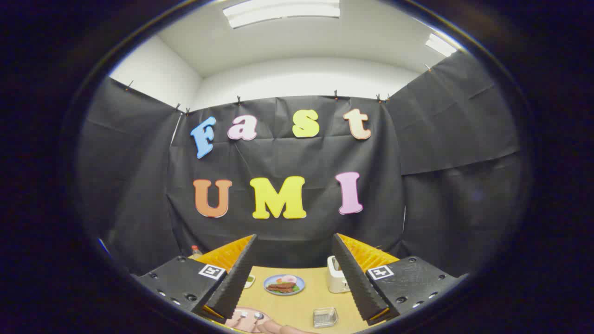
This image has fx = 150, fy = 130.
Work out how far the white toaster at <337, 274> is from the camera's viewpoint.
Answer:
I'd estimate 18.1 inches.
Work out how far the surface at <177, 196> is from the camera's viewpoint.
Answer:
I'd estimate 33.1 inches.
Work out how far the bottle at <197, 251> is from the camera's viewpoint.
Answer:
I'd estimate 21.3 inches.
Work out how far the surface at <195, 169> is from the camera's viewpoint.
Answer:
I'd estimate 36.2 inches.
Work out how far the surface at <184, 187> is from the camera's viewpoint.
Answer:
I'd estimate 34.5 inches.
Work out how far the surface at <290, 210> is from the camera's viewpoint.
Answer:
I'd estimate 34.5 inches.
